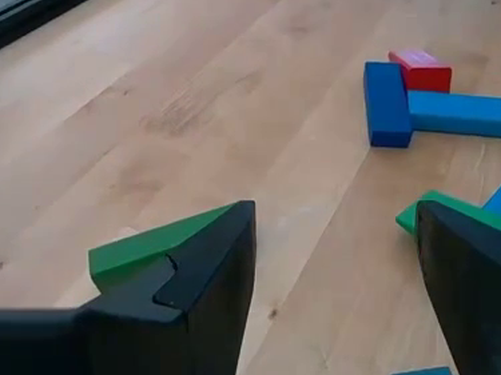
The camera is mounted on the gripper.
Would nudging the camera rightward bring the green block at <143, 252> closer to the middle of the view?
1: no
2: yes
1
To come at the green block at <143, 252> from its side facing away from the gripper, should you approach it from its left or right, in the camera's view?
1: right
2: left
2
